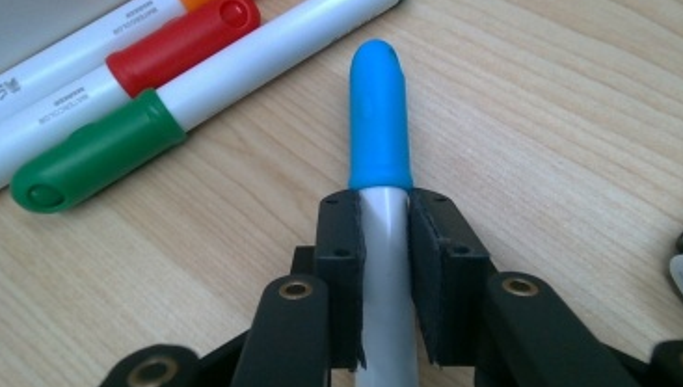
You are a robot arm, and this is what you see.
> How far apart, point to point, are the point at <371, 8> and the blue-capped marker near <378, 157>?
(A) 2.3 inches
(B) 4.4 inches
(C) 1.3 inches
(A) 2.3 inches
> How far apart, point to point, are the point at <213, 99> and the point at <386, 266>?
(A) 1.8 inches
(B) 4.2 inches
(C) 1.2 inches
(D) 2.7 inches
(D) 2.7 inches
> How far apart, point to point, are the point at <535, 181> and the point at <581, 203>? I need it in inches.
0.5 inches
> How far apart, point to point, are the point at <36, 252> and the point at <441, 105>?
(A) 8.0 inches
(B) 5.0 inches
(B) 5.0 inches
> Work out how far the blue-capped marker near <378, 157> is from the camera's viewpoint.
(A) 3.6 inches
(B) 6.9 inches
(A) 3.6 inches
> Which has more distance from the camera: the point at <441, 105> or the point at <386, 266>?
(A) the point at <386, 266>
(B) the point at <441, 105>
(B) the point at <441, 105>
